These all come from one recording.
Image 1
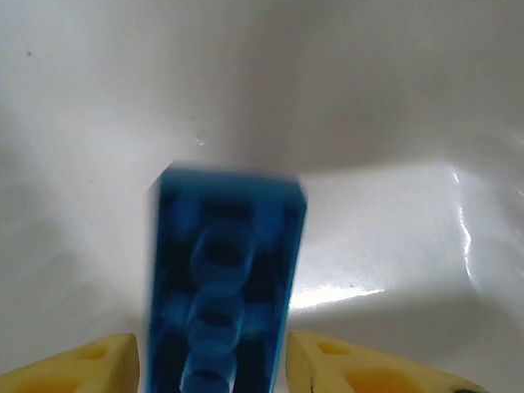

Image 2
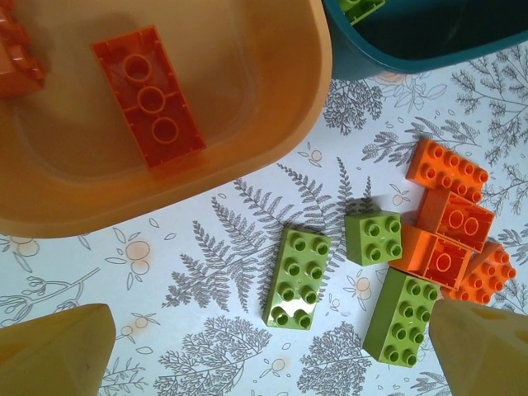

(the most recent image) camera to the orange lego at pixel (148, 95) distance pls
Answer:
15.8 cm
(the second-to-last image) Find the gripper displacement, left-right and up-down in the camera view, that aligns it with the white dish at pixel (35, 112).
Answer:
6.2 cm to the left, 4.2 cm up
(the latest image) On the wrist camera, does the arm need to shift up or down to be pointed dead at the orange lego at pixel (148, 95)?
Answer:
up
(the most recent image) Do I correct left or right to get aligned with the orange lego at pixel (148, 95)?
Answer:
left
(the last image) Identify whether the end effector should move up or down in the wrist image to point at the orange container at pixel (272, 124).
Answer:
up
